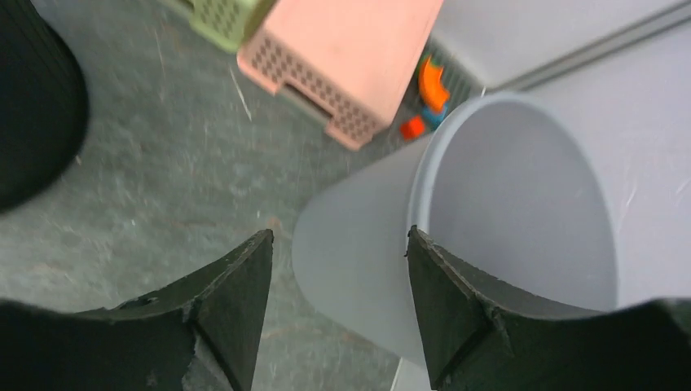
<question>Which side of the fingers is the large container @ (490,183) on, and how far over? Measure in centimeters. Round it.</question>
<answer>My estimate is 17 centimetres to the right.</answer>
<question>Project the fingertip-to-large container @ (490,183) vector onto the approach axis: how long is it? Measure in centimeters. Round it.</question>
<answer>18 centimetres.</answer>
